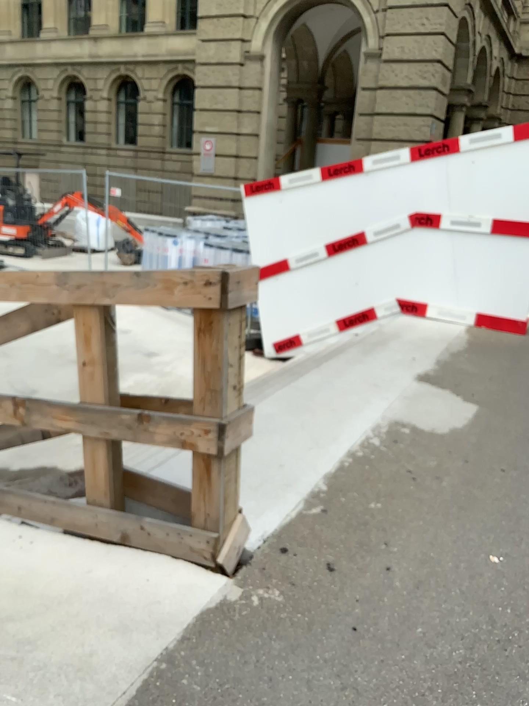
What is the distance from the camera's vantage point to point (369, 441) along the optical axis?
3.35 meters

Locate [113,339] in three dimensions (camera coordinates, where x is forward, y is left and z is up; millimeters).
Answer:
(2285, 587, 45)

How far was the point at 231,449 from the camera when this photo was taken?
2102 mm

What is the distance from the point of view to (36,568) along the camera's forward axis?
222 cm

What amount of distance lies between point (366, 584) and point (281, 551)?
0.35m

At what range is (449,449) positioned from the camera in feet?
10.9

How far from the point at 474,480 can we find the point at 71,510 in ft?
6.34

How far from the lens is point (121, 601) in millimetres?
2004

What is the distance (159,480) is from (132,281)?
2.88ft

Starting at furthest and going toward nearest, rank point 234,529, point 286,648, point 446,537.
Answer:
point 446,537
point 234,529
point 286,648

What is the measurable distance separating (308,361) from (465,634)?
2.78 m

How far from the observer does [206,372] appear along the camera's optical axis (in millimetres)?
2043

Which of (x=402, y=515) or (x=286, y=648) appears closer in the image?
(x=286, y=648)

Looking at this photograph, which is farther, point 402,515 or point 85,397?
point 402,515

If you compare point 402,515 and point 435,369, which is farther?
point 435,369

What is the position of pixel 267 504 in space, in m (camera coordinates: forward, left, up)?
(2.62, -0.01, -0.68)

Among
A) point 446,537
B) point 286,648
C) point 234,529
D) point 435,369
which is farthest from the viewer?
point 435,369

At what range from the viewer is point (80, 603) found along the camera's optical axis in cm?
199

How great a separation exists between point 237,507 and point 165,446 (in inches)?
14.0

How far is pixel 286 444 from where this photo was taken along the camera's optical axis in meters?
3.21

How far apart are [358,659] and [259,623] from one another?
13.0 inches

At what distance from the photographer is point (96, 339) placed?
2244mm

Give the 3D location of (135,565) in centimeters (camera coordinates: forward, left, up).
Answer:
(221, 49, -80)
